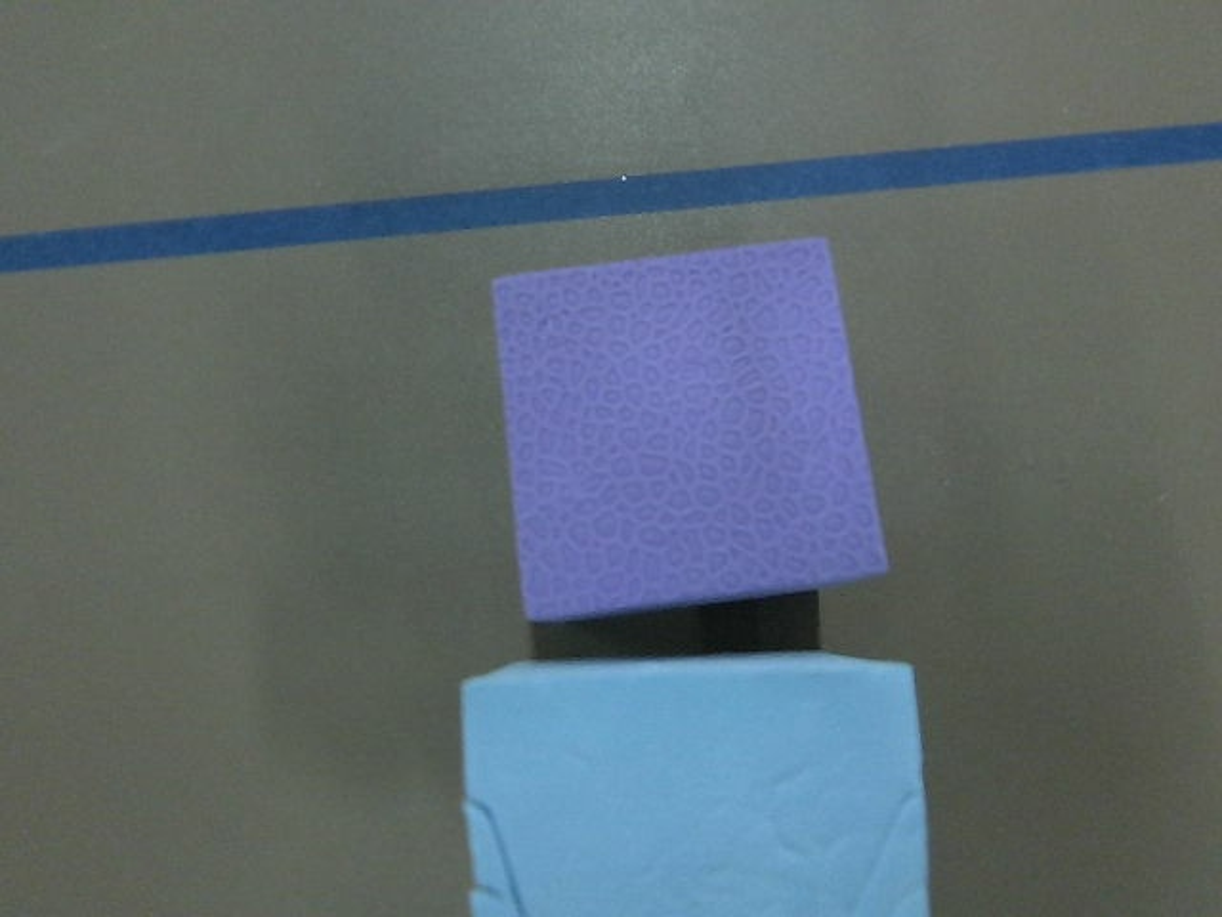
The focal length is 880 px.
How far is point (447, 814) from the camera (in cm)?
19.5
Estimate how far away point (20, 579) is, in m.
0.207
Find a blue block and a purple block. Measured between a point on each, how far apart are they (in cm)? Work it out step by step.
Blue block: at (692, 782), depth ≈ 12.6 cm
Purple block: at (676, 430), depth ≈ 14.9 cm
Offset across the image ≈ 5.1 cm
Depth offset = 14.9 - 12.6 = 2.3 cm
Straight-line distance = √(offset across the image² + depth offset²) = √(5.1² + 2.3²) = 5.6 cm
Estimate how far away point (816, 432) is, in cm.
14.8
